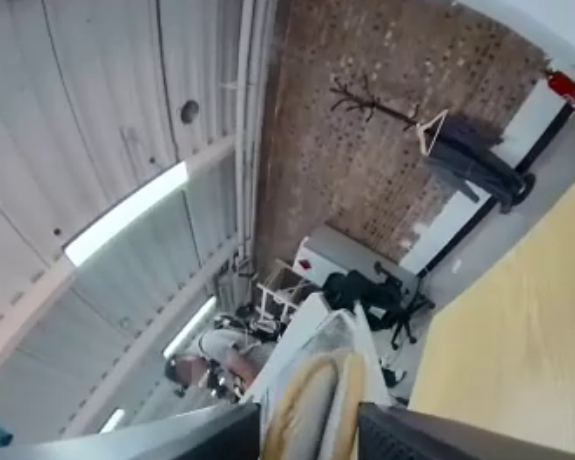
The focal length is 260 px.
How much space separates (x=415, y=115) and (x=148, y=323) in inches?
162.68

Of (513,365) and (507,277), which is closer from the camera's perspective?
(513,365)

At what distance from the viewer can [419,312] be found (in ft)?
8.154

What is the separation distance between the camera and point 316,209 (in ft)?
11.447

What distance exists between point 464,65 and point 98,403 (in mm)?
5290

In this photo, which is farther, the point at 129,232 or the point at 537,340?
the point at 129,232

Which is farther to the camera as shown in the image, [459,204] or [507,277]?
[459,204]

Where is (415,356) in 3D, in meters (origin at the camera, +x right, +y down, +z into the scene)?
(1.134, 1.089, 1.997)

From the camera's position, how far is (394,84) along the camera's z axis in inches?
82.65

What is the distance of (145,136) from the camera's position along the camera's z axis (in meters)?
2.189

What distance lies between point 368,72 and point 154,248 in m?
2.879

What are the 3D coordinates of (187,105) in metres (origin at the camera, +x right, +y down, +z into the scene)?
(-0.761, -0.966, 1.940)

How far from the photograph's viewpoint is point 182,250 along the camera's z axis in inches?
138.53

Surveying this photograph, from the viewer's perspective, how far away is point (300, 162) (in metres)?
3.159

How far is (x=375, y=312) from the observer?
222.0 centimetres

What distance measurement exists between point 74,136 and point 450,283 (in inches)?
130.04

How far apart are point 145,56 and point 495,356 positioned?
2.546 metres

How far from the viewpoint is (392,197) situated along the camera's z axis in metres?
2.769

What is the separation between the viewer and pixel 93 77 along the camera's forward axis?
59.78 inches

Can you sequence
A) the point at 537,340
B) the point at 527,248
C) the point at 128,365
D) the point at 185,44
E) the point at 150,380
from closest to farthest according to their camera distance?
the point at 537,340 → the point at 527,248 → the point at 185,44 → the point at 128,365 → the point at 150,380

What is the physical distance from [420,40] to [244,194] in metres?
2.547

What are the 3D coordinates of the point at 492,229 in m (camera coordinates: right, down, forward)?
(1.761, -0.068, 1.941)

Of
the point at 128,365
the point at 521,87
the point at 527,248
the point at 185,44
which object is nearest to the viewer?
the point at 527,248
